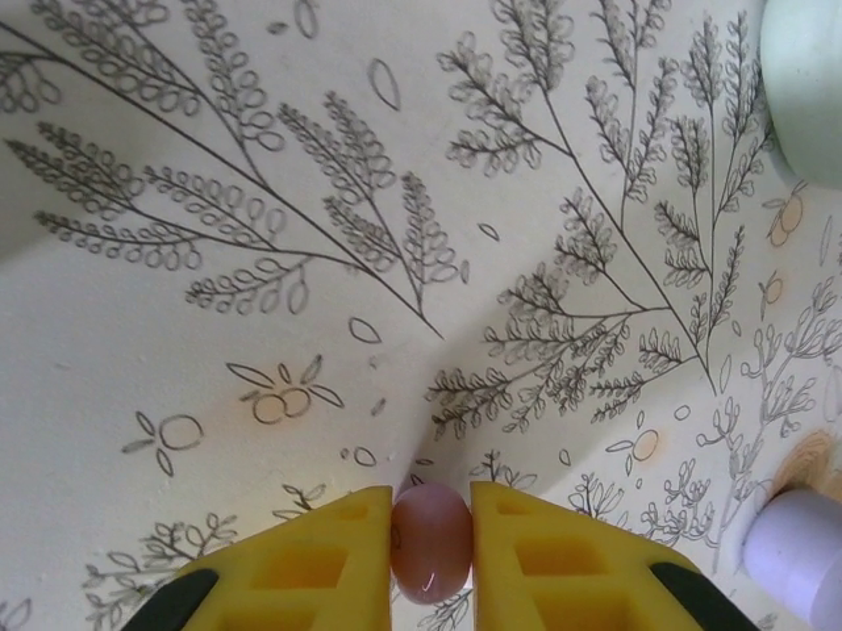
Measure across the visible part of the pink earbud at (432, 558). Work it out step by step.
Actual span ≈ 2.1 cm
Opposite edges: (432, 483), (432, 604)
Span in the image = 604 − 483 = 121 px
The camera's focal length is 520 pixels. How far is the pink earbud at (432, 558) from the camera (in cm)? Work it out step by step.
Depth = focal length × actual span / span in the image = 520 × 2.1 / 121 = 9.0 cm
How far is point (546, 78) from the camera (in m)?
0.084
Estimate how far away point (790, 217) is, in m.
0.130
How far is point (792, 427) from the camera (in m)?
0.167
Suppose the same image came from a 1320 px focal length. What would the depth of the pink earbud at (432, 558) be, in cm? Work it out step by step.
Depth = focal length × actual span / span in the image = 1320 × 2.1 / 121 = 22.9 cm
